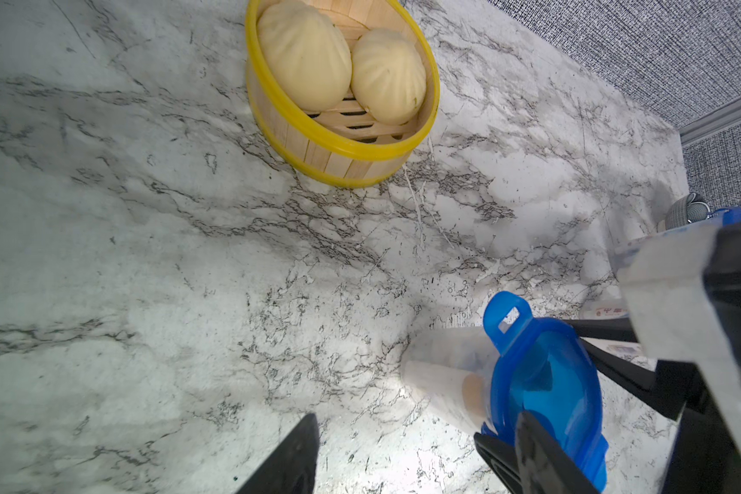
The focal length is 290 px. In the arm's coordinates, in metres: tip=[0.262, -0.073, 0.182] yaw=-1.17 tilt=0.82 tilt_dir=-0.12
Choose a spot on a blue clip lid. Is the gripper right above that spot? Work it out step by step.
Blue clip lid: pixel (544, 378)
Going straight down, the gripper lands at: (317, 369)
Error right in the image ~ 0.093 m
Error up in the image ~ 0.004 m
Image right, in the arm's axes = (cos(yaw), sin(yaw)) = (cos(-1.17), sin(-1.17)) = (0.390, -0.921)
Image up, in the arm's axes = (-sin(yaw), cos(yaw)) = (0.921, 0.390)
Move = error right * image right + error up * image up = 0.093 * (0.390, -0.921) + 0.004 * (0.921, 0.390) = (0.040, -0.084) m
Goal = tip + move = (0.262, -0.073) + (0.040, -0.084) = (0.302, -0.157) m
Length of the move = sqrt(0.040**2 + (-0.084)**2) = 0.093 m
Lined up (within 0.02 m)? 0.093 >= 0.02, so no
